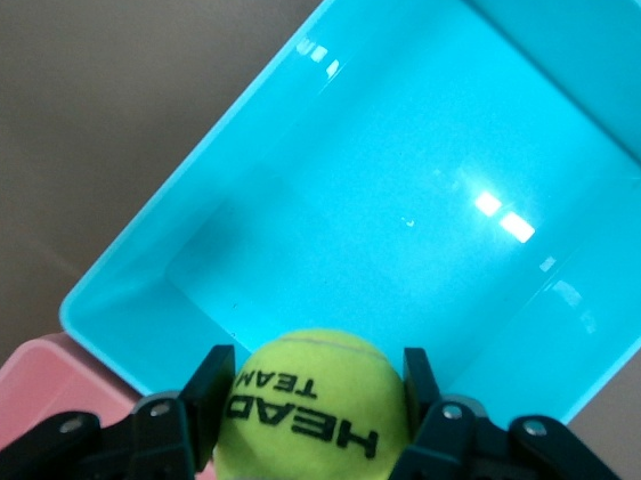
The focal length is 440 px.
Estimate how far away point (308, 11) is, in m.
0.32
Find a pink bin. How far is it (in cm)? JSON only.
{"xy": [49, 377], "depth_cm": 24.3}
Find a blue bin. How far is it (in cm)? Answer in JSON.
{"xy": [463, 172], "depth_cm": 32.6}
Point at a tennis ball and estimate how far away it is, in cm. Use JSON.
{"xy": [316, 406], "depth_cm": 12.1}
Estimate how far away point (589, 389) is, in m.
0.23
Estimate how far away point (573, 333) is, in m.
0.27
